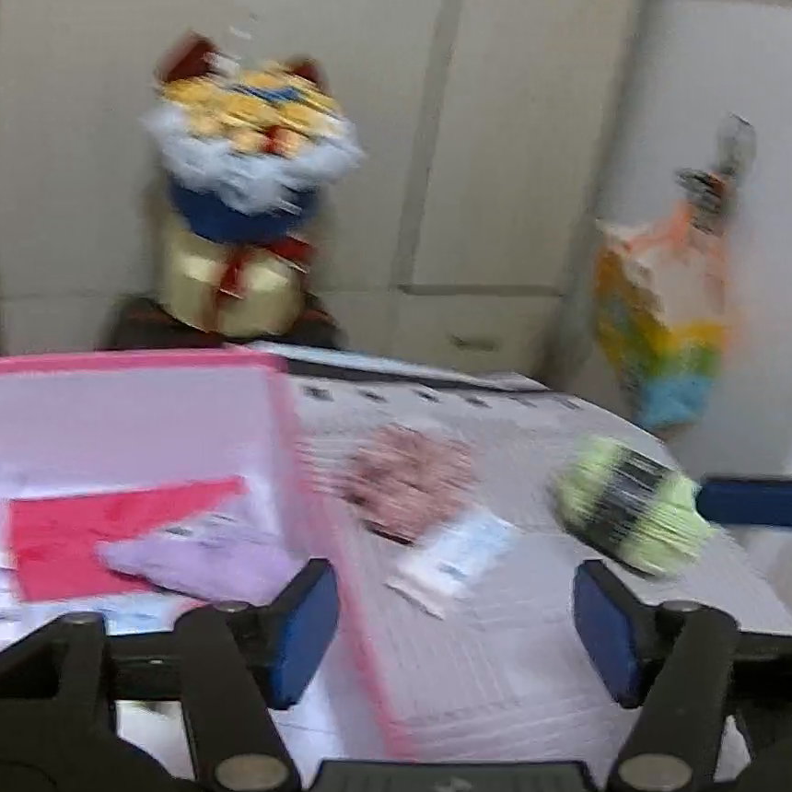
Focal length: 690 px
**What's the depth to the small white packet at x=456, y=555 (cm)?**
45.6 cm

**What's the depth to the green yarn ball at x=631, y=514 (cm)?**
48.5 cm

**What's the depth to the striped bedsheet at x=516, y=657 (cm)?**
42.0 cm

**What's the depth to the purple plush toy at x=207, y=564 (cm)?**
35.9 cm

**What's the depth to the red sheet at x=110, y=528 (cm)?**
41.6 cm

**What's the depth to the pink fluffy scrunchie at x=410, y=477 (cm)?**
49.7 cm

